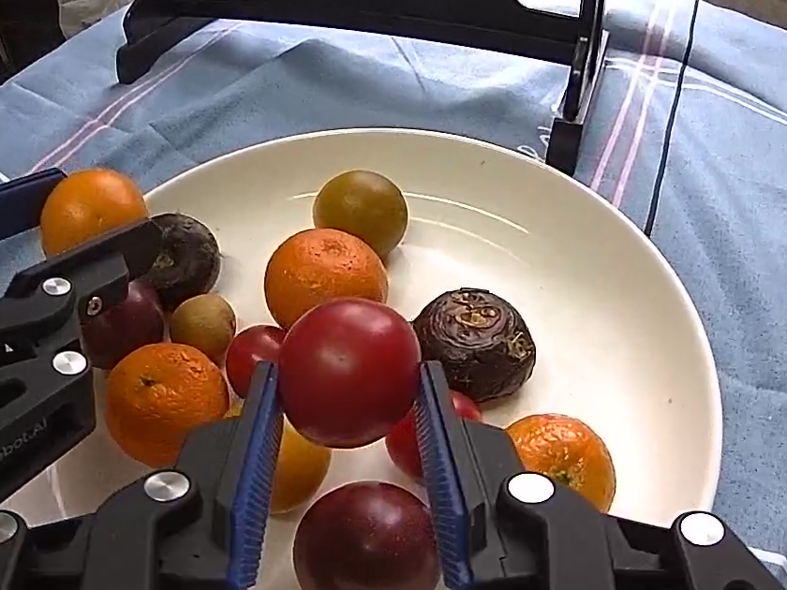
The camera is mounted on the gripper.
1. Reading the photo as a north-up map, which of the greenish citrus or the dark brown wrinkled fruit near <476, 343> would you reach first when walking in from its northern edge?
the greenish citrus
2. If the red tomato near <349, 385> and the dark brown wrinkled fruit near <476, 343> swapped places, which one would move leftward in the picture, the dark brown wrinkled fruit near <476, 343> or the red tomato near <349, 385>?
the dark brown wrinkled fruit
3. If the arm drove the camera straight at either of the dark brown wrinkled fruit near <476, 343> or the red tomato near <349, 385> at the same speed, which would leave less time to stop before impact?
the red tomato
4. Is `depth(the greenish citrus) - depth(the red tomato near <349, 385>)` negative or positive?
positive
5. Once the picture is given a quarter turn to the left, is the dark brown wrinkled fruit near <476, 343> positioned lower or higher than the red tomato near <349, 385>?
higher
